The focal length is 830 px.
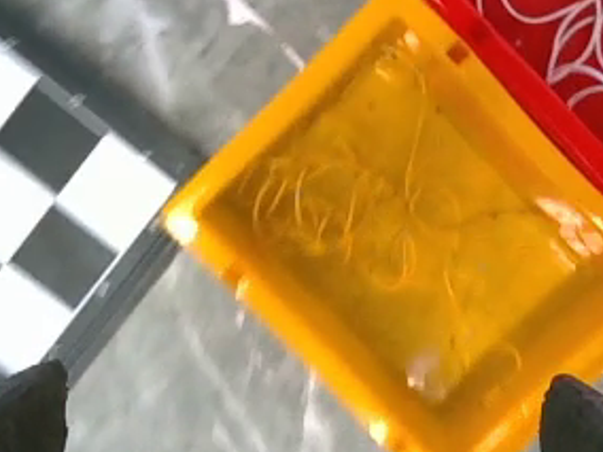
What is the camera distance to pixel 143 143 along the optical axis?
1.159 feet

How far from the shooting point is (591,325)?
1.133 ft

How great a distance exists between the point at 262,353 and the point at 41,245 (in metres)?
0.107

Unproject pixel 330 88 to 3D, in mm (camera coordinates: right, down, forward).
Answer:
(11, -50, 308)

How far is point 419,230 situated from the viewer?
14.69 inches

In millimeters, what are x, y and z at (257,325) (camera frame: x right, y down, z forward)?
(-20, 46, 379)

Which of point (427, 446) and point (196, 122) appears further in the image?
point (196, 122)

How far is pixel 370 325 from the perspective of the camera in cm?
37.6

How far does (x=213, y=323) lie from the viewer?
0.379m

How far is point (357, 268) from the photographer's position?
37.5 centimetres

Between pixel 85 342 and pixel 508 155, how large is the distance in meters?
0.195

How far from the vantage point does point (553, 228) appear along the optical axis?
14.56 inches

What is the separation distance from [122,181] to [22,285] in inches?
2.44

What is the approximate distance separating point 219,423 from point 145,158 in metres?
0.126

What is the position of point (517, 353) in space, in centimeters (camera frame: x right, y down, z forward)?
(9.9, 5.9, 37.5)

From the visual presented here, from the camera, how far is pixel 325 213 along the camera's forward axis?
1.224 ft

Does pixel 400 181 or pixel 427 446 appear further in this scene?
pixel 400 181

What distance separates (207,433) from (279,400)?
0.037 m

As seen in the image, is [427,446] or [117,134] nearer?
[427,446]

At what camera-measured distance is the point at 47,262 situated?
0.356 m

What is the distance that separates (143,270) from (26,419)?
0.756ft
